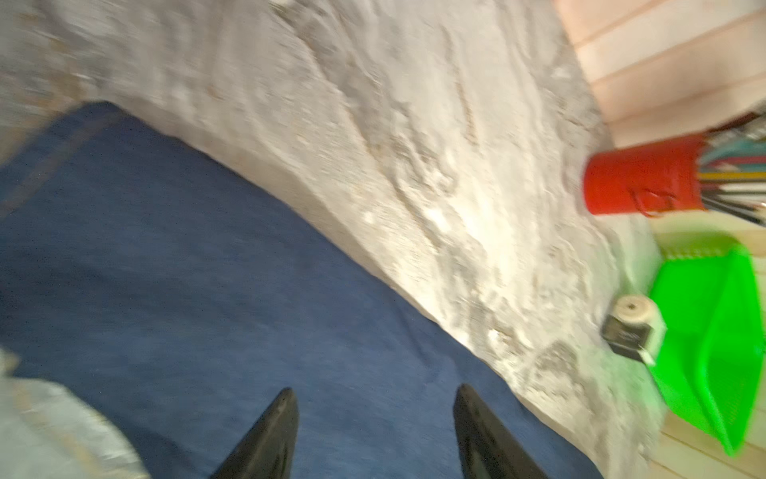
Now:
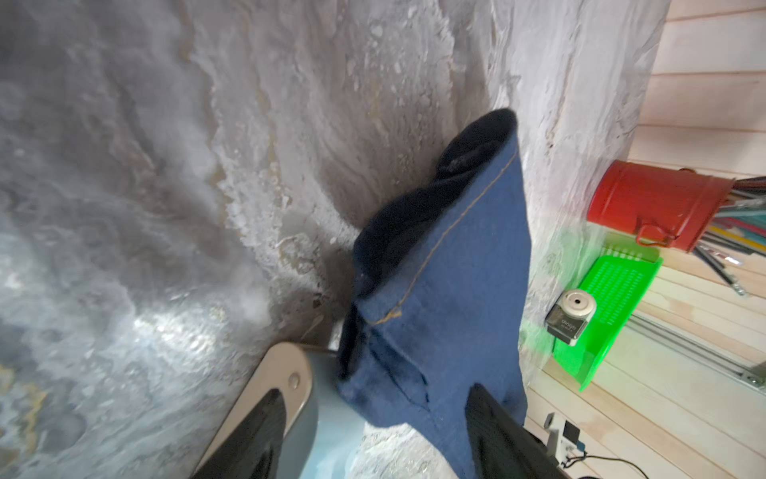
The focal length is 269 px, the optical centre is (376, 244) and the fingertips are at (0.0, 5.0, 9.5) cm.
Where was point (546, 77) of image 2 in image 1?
[438, 99]
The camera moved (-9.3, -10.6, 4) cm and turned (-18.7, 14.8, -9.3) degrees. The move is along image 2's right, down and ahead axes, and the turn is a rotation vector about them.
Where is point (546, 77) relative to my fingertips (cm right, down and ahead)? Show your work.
Same point in image 1: (438, 99)
Lens distortion: small
With the camera's turn undone = (438, 99) rotated by (18.7, -14.8, 9.3) degrees = (410, -23)
Shift in x = 410 - 546 = -136 px
Pixels from centre = 410 - 376 = 34 px
Depth = (focal length * move right - pixels from centre * move ahead) / shift = (269 * (-9.3) - 34 * 4) / (-136) = (-2501.7 - 136) / (-136) = -2637.7 / (-136) = 19.4 cm
Right of the camera ~ 12.3 cm
Down from the camera ~ -11.4 cm
From the fingertips = (right, down, depth) - fingertips = (12.3, -11.4, 19.4) - (0.0, 5.0, 9.5) = (12.3, -16.4, 9.9) cm
Would closing now pinch that exact spot? no
